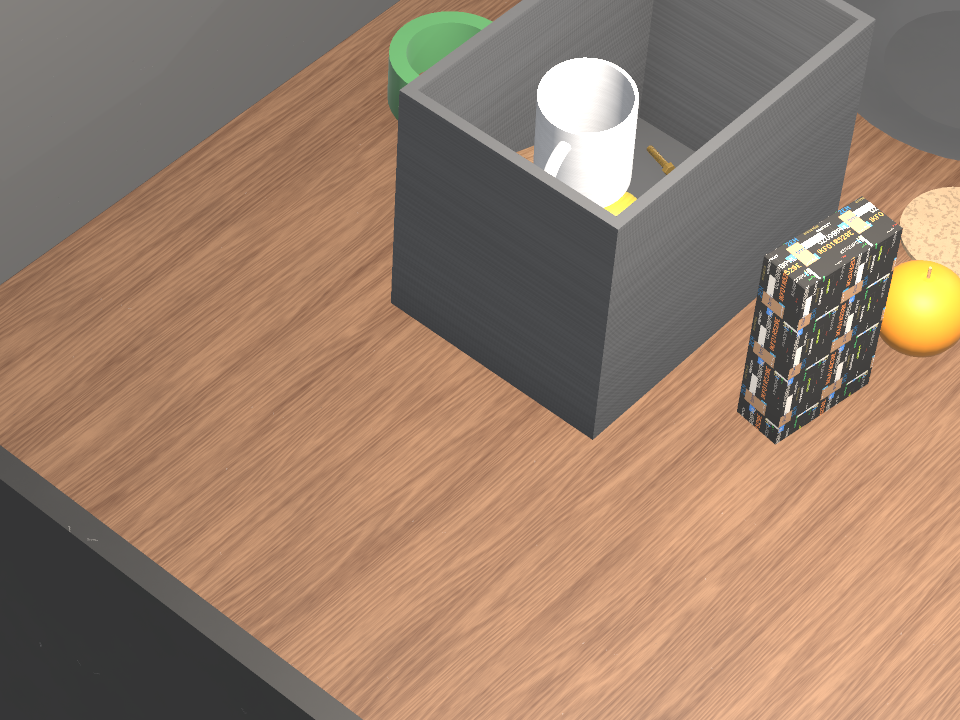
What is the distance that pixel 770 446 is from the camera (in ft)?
7.10

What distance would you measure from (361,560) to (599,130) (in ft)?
1.23

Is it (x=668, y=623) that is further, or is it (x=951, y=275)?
(x=951, y=275)

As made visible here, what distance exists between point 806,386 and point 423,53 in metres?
0.47

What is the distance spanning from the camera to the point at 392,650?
2024 mm

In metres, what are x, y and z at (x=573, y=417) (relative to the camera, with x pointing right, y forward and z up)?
(0.069, 2.161, -0.042)

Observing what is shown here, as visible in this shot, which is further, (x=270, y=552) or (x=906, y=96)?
(x=906, y=96)

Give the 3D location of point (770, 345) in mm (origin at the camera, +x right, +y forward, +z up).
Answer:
(208, 2109, 10)

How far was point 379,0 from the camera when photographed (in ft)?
9.21

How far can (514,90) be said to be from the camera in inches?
86.48

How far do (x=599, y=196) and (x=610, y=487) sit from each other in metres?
0.21

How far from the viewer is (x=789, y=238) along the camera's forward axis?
7.398 ft

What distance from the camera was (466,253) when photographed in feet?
7.01

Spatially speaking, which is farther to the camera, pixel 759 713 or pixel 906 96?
pixel 906 96

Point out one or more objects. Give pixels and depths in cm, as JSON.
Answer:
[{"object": "mug", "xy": [587, 110], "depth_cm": 217.4}]

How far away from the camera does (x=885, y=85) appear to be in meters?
2.43

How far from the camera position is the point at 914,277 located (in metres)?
2.19

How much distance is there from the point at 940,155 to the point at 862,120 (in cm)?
8.3
